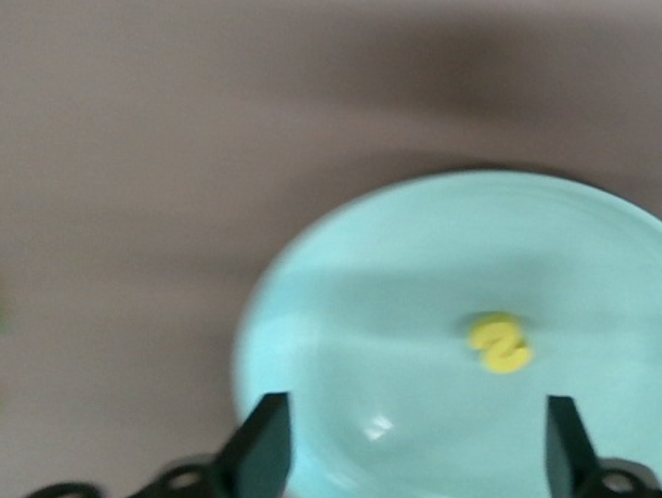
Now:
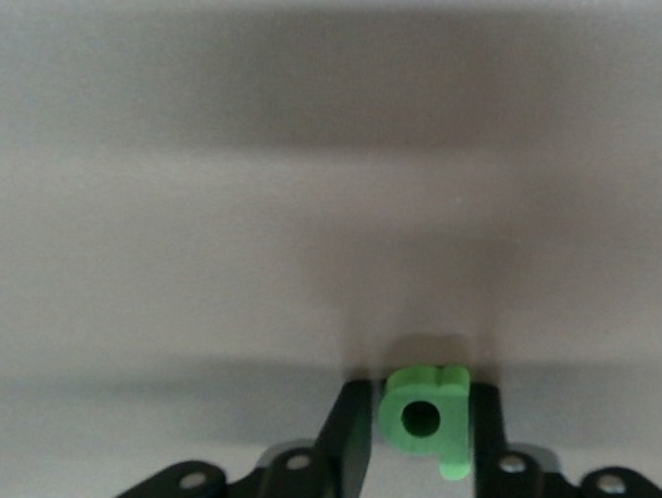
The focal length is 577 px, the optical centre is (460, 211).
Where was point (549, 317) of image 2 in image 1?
[7, 246]
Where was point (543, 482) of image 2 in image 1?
on the gripper
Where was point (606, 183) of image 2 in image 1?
[18, 166]
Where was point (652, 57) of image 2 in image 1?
[23, 93]
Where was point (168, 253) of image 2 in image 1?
out of view
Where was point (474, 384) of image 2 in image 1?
on the gripper
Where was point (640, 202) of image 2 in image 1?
[42, 180]
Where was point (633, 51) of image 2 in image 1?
[10, 88]
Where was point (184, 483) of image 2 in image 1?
on the gripper
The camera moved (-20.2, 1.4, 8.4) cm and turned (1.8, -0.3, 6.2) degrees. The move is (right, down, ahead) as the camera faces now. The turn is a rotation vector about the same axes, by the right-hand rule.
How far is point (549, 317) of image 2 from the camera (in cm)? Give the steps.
Match in image 1: (7, 246)
Lens distortion: small
Corrected for the turn = (7, 246) rotated by (-1.8, 0.3, -6.2) degrees = (18, 313)
Parallax in x = 18 - 549 = -531 px
Pixels from centre = 18 - 460 = -442 px
Depth = (focal length * move right - pixels from centre * move ahead) / parallax = (577 * (-20.2) - (-442) * 8.4) / (-531) = (-11655.4 - (-3712.8)) / (-531) = -7942.6 / (-531) = 15.0 cm
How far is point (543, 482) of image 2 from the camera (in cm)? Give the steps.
Match in image 1: it moves with the camera, so can't triangulate
Estimated depth: about 11.6 cm
